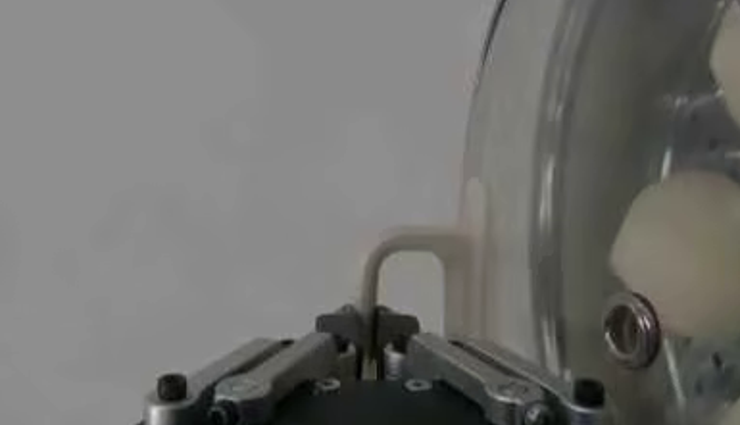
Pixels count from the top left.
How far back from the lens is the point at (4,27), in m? 0.52 metres.
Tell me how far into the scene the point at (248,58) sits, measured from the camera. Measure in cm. I'd say 54 centimetres.
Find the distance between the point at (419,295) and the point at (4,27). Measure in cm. Just about 43 centimetres.
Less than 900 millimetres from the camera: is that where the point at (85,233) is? Yep
